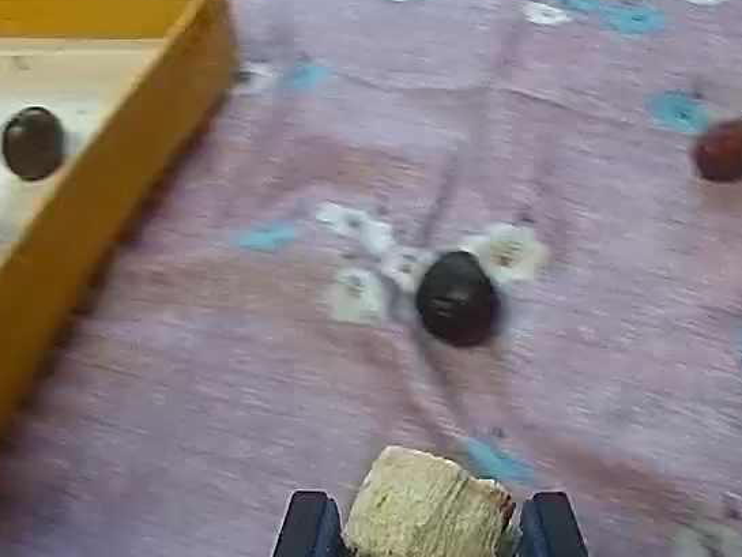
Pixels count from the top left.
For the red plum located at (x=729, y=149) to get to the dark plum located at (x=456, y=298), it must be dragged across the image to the left.
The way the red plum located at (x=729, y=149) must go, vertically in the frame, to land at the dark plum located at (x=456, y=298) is down.
